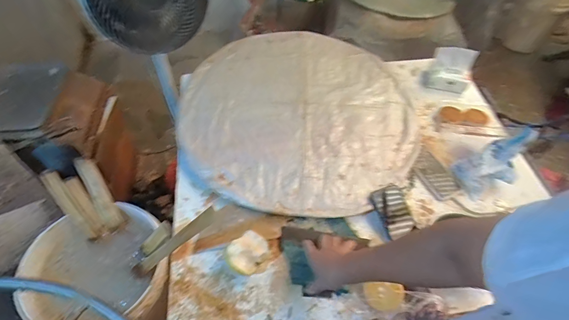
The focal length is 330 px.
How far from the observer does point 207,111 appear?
3.004 ft

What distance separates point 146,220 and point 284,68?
598 mm

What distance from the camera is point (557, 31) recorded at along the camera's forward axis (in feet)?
6.876

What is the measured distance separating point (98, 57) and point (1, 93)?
1.054 meters

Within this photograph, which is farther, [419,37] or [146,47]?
[419,37]

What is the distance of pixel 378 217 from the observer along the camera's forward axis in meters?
0.780

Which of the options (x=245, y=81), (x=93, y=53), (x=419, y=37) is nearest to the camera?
(x=245, y=81)

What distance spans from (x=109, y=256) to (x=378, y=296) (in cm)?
61.1

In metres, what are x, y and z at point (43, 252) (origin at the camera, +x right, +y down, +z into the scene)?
(-0.534, 0.205, 0.721)

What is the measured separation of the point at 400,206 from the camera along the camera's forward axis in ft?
2.627

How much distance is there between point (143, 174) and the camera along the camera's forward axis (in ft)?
5.408

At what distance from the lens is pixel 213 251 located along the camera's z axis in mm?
725

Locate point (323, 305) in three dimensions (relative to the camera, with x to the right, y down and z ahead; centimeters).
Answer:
(8.1, 30.0, 67.1)

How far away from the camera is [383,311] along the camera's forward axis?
0.630 metres

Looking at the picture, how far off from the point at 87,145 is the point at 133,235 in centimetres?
53.9

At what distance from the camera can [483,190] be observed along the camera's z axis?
821 millimetres

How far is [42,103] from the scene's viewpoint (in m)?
1.206

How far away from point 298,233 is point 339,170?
7.42 inches

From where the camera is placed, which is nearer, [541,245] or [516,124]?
[541,245]

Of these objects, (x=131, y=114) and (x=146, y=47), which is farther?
(x=131, y=114)

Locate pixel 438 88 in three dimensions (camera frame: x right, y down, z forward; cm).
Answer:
(49.5, -23.1, 104.3)

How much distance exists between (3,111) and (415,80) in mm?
1429

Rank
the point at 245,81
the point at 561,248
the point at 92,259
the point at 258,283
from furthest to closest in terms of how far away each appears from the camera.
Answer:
1. the point at 245,81
2. the point at 92,259
3. the point at 258,283
4. the point at 561,248
